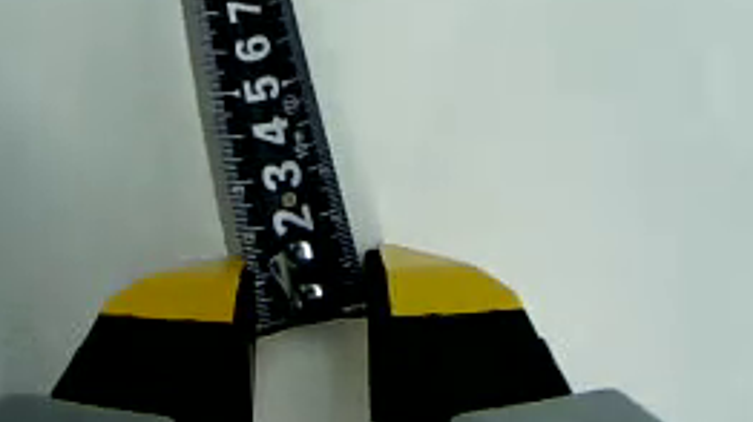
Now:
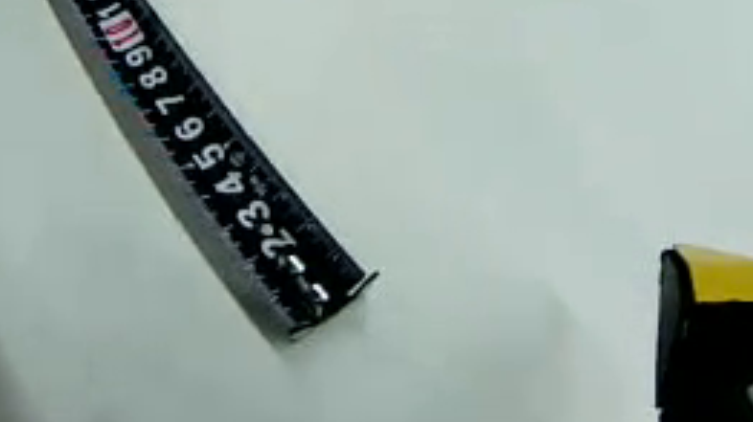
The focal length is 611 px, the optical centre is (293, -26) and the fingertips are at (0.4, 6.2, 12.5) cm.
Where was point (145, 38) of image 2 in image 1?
out of view
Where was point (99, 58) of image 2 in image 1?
out of view
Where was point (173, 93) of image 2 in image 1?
[251, 0]
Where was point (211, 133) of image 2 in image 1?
[273, 63]
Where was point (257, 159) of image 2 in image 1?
[311, 114]
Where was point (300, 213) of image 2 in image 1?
[330, 197]
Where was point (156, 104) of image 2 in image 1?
[227, 8]
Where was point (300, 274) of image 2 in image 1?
[299, 268]
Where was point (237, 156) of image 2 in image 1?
[291, 101]
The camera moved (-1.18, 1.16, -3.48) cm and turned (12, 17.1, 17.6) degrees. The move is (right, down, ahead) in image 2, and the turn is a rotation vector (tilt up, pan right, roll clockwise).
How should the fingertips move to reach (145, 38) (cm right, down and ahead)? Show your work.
Match in image 1: out of view, so can't triangulate
Depth ≈ 17.9 cm
Right of the camera ≈ -4.5 cm
Down from the camera ≈ 1.9 cm
From the fingertips = (right, down, depth) - fingertips = (-4.5, 1.9, 17.9) - (0.4, 6.2, 12.5) = (-4.9, -4.3, 5.4) cm
Would closing now pinch that exact spot? no
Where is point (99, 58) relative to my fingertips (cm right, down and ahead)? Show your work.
Match in image 1: out of view, so can't triangulate
Depth ≈ 17.7 cm
Right of the camera ≈ -5.9 cm
Down from the camera ≈ 2.6 cm
From the fingertips = (right, down, depth) - fingertips = (-5.9, 2.6, 17.7) - (0.4, 6.2, 12.5) = (-6.3, -3.6, 5.2) cm
Would closing now pinch that exact spot? no
